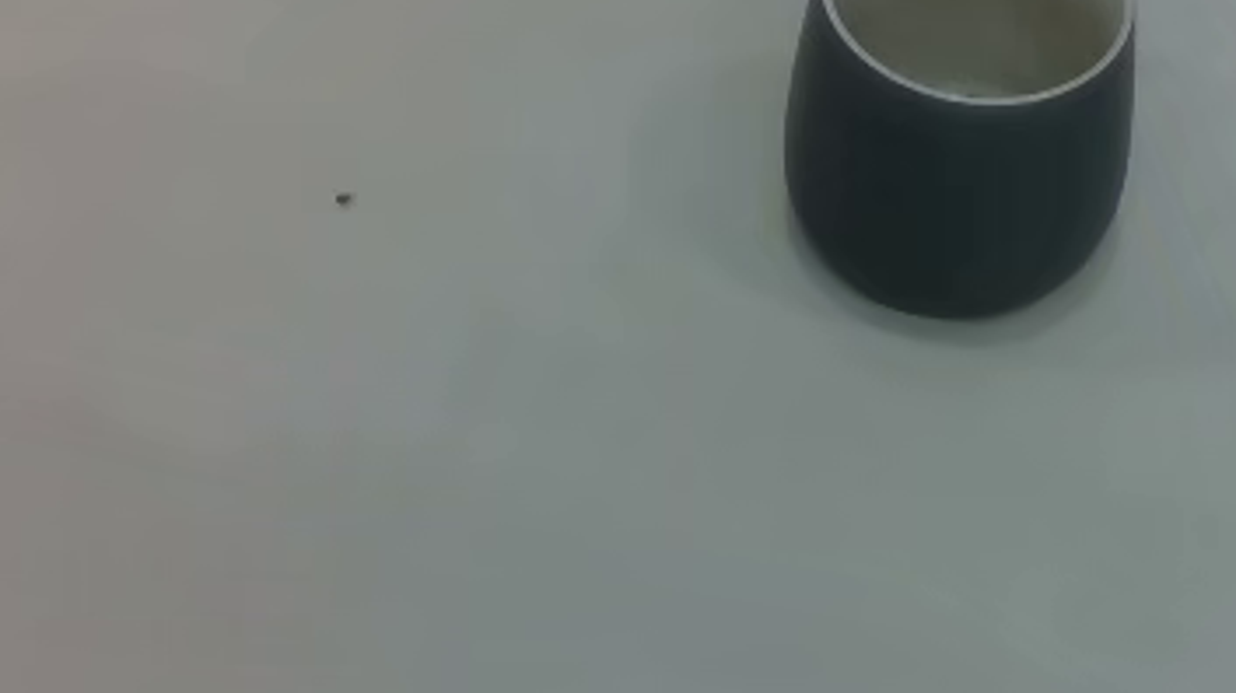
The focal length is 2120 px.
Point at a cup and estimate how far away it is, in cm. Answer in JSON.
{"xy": [961, 117], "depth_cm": 51.9}
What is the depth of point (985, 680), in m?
0.534
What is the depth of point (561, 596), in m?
0.540
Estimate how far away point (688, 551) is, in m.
0.549
